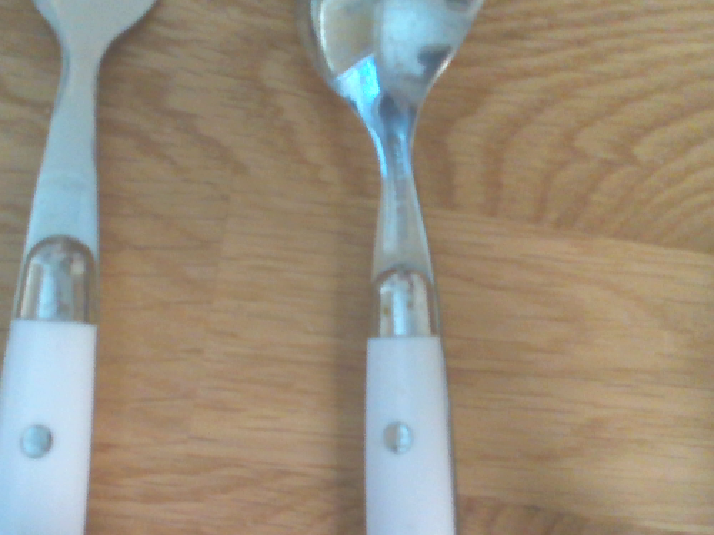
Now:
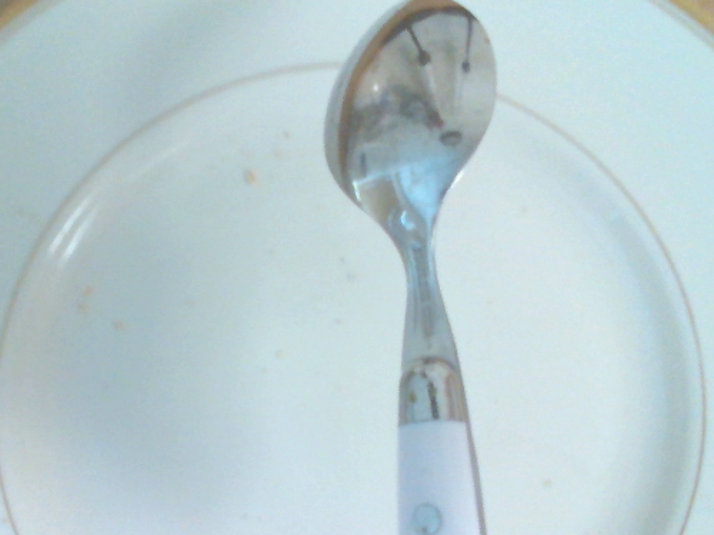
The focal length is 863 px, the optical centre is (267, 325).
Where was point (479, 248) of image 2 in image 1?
out of view
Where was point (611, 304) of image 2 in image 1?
out of view
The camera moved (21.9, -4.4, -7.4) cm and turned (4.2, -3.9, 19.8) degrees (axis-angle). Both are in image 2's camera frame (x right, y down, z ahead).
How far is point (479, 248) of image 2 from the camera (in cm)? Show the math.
Same point in image 1: out of view, so can't triangulate
Depth ≈ 22.7 cm
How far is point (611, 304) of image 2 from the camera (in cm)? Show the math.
Same point in image 1: out of view, so can't triangulate
Depth ≈ 22.6 cm
